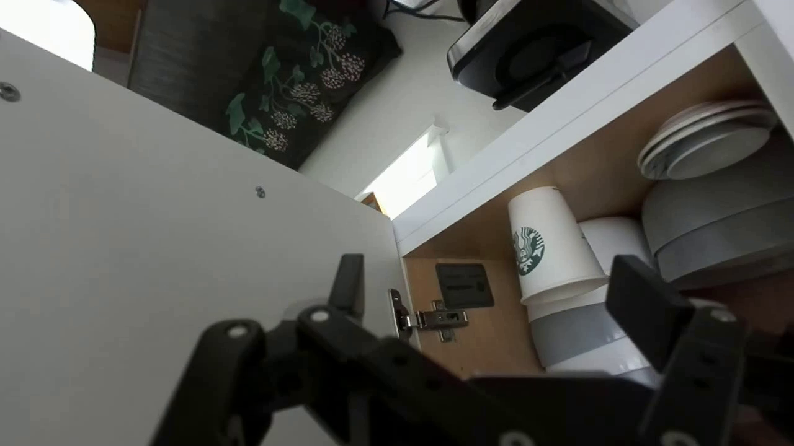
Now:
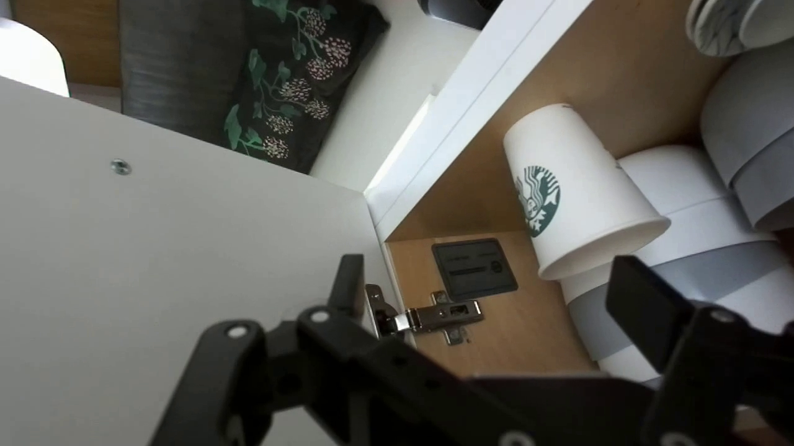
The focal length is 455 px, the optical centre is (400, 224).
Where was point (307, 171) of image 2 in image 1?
[299, 165]
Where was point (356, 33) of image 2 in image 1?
[371, 53]
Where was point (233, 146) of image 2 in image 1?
[233, 131]
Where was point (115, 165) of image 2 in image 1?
[257, 190]
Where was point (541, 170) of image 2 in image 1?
[533, 231]
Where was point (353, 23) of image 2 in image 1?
[370, 44]
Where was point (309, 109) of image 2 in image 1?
[315, 112]
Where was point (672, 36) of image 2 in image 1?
[629, 158]
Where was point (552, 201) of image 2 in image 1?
[538, 254]
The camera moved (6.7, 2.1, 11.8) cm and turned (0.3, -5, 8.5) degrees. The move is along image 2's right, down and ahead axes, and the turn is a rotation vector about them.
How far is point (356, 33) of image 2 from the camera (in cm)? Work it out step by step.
Same point in image 1: (371, 53)
Lens distortion: small
With the camera's turn undone = (371, 53) rotated by (-0.3, 5, -8.5) degrees = (386, 60)
Parallax in x = 386 − 356 = 30 px
Pixels from centre = 386 − 400 = -14 px
Depth = (focal length × move right − pixels from centre × move ahead) ÷ parallax = (455 × 6.7 − (-14) × 11.8) ÷ 30 = (3048.5 − (-165.2)) ÷ 30 = 3213.7 ÷ 30 = 107.1 cm
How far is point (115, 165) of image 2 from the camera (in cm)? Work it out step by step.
Same point in image 1: (257, 190)
Lens distortion: small
With the camera's turn undone = (257, 190) rotated by (-0.3, 5, -8.5) degrees = (296, 211)
Parallax in x = 296 − 115 = 181 px
Pixels from centre = 296 − 400 = -104 px
Depth = (focal length × move right − pixels from centre × move ahead) ÷ parallax = (455 × 6.7 − (-104) × 11.8) ÷ 181 = (3048.5 − (-1227.2)) ÷ 181 = 4275.7 ÷ 181 = 23.6 cm
